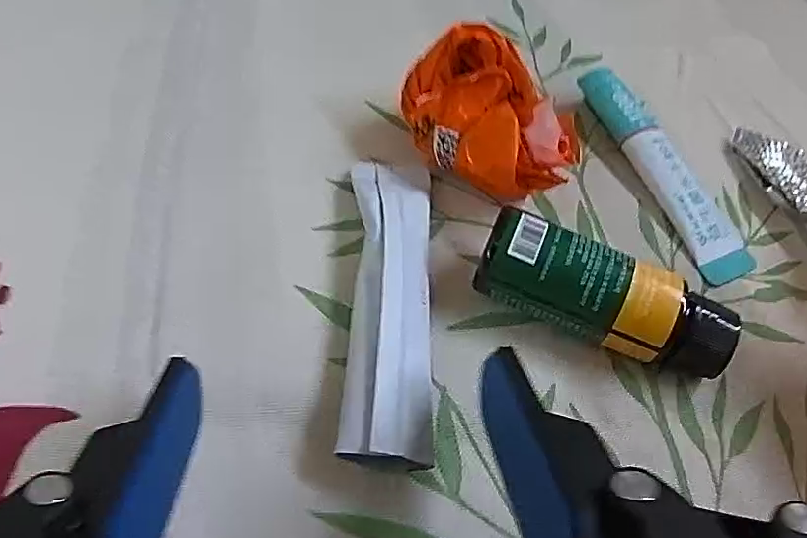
Is the crumpled orange wrapper at (480, 119) under 6.7 cm across? Write 1 for yes and 0 for no.
Answer: 1
When the teal-and-white tube is moved to the flat white wrapper at (386, 307), is the motion up or down in the image?
Answer: down
With the teal-and-white tube as the goal, is the required motion of the crumpled orange wrapper at (480, 119) to the left or to the right in the image?
Answer: right
Which horizontal direction in the frame leads the flat white wrapper at (386, 307) to the teal-and-white tube?
Answer: right
